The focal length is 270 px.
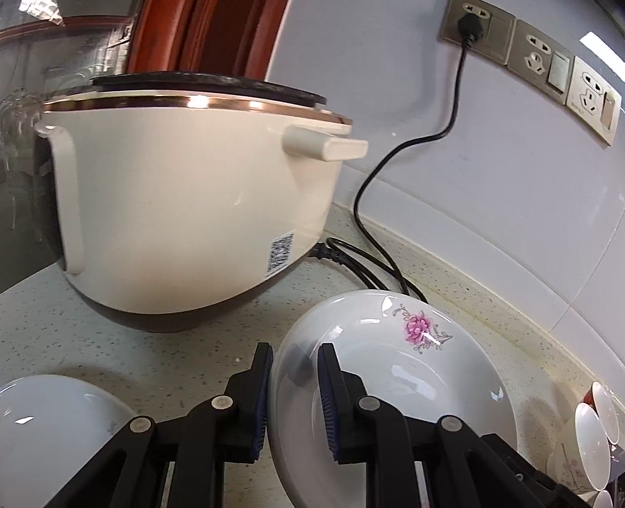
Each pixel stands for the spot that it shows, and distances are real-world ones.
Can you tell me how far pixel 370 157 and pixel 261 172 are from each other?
23.6 centimetres

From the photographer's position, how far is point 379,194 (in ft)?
1.12

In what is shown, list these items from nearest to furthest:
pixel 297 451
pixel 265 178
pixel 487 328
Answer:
pixel 297 451 < pixel 265 178 < pixel 487 328

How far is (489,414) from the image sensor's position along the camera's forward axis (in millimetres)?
118

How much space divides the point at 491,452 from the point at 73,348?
0.24 metres

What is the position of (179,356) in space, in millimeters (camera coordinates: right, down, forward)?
(-91, 69, 163)

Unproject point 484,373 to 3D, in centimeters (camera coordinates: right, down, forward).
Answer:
(11.2, 7.3, 13.7)

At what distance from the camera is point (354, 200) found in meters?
0.34

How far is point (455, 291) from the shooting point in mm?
319

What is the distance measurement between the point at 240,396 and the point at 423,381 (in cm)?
12.0

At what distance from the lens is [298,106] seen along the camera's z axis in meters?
0.15

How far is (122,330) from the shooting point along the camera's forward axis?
16.1 cm

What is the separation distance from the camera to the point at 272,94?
5.32 inches

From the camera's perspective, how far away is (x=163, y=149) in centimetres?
9.5

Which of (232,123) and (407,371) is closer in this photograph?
(232,123)

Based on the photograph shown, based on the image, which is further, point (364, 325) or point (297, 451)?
point (364, 325)

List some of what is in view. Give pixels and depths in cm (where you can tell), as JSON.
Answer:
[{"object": "pink flower", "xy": [418, 330], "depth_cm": 16.1}, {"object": "wall socket", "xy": [497, 35]}, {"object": "cream rice cooker", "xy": [188, 187], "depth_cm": 11.0}, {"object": "speckled counter", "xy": [144, 351], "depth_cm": 15.5}]

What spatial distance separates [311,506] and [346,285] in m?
0.24
